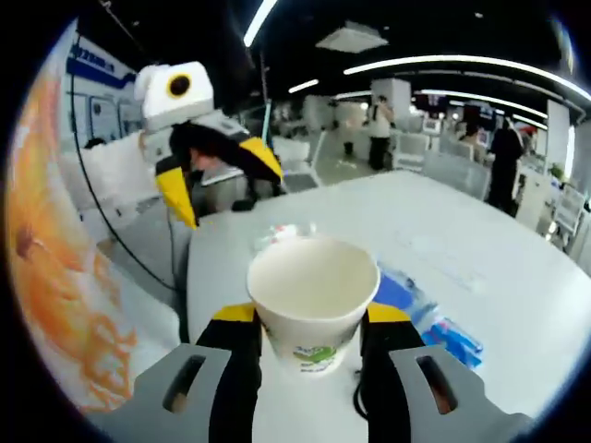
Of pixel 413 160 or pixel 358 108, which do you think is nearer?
pixel 413 160

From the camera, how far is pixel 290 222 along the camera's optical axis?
625 mm

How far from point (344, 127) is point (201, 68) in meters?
4.982

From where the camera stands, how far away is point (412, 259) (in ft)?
1.396

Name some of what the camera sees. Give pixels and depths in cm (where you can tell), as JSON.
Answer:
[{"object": "cup", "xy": [312, 297], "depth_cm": 7.1}, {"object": "table", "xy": [480, 277]}]

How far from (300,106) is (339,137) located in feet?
4.316

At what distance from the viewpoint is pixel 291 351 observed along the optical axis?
0.078m

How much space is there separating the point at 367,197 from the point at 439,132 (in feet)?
9.926

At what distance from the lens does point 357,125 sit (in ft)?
14.325

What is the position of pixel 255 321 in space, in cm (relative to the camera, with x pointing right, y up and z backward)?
(-2.4, -5.0, -8.0)

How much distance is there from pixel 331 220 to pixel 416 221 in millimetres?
285

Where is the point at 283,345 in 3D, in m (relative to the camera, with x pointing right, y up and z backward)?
(-0.011, -0.061, -0.078)

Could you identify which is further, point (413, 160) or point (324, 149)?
point (324, 149)

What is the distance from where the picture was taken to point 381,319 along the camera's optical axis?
7.8cm

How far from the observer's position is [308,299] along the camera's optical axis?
0.070m

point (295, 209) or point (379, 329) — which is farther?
point (295, 209)

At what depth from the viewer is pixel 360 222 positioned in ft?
1.944

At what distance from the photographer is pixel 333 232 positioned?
0.559m
